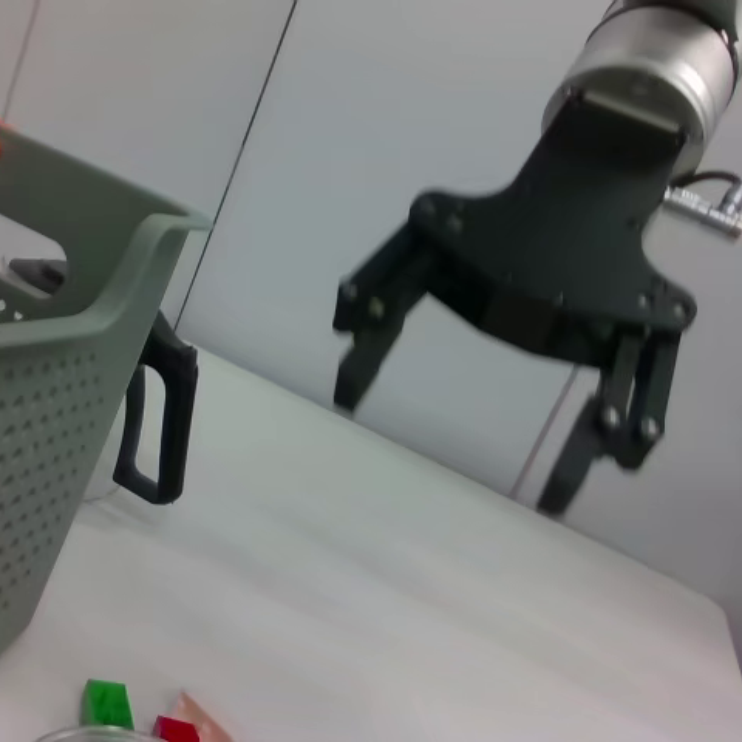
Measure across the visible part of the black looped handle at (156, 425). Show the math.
Real size ≈ 10.0 cm
Edges: (146, 499), (171, 328)
Size in the image = √((171 − 146)² + (499 − 328)²) = 173 px
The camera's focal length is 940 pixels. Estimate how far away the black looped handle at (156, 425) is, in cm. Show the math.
Distance from the camera = focal length × real size ÷ size in the image = 940 × 10.0 ÷ 173 = 54.3 cm
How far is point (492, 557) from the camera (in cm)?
72.9
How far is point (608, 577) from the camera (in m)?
0.790
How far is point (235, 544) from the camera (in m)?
0.573
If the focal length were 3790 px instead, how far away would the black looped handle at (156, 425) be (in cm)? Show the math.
Distance from the camera = focal length × real size ÷ size in the image = 3790 × 10.0 ÷ 173 = 219.1 cm
